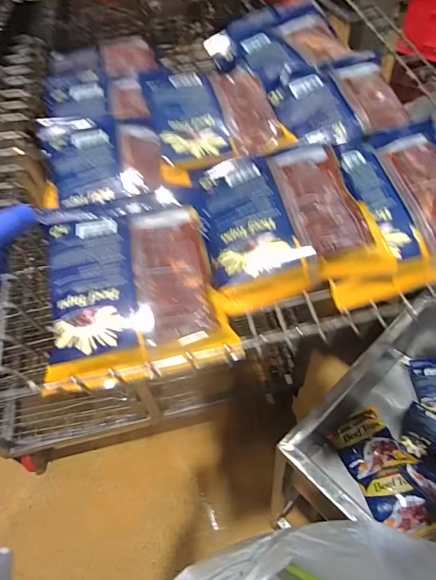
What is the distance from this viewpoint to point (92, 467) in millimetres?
1426

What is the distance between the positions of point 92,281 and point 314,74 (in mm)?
321

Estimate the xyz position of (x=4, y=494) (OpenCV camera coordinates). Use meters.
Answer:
(-0.781, 0.749, 1.401)

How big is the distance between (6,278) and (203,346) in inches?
6.26

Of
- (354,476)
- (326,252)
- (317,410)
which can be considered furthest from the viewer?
(354,476)

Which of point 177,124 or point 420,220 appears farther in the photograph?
point 177,124

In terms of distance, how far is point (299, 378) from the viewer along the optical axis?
1.374 metres

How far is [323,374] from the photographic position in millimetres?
1533

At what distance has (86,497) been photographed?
136.5 cm

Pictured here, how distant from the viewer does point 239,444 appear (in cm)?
149.7

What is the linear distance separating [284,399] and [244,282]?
50.22 inches

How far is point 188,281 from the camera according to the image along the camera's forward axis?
0.306 m

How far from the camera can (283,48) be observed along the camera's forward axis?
1.480ft

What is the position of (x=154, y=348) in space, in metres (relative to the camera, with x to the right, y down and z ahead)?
(-0.047, 0.043, 0.284)

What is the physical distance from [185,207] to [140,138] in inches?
3.70

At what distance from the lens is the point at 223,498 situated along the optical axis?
4.459ft

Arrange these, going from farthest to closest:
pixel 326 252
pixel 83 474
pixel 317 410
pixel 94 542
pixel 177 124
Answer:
1. pixel 83 474
2. pixel 94 542
3. pixel 317 410
4. pixel 177 124
5. pixel 326 252

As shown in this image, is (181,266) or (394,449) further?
(394,449)

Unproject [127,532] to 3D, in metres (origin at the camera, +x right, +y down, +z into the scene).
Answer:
(-0.303, 0.814, 1.269)

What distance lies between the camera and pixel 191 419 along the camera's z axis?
4.788 ft

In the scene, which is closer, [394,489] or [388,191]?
[388,191]

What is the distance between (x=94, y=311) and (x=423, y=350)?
95.1 cm

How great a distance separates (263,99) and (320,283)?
224mm
